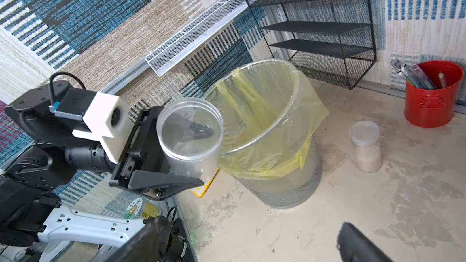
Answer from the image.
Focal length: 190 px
How far away from the viewer does the small jar located at x=364, y=129 sit? Use a full sentence.
Answer: From where the picture was taken, the small jar located at x=364, y=129 is about 41.7 centimetres away.
Would the gripper have to move left or right to meet the small jar located at x=364, y=129? Use a full sentence.
Answer: With the gripper as reference, the small jar located at x=364, y=129 sits to the right.
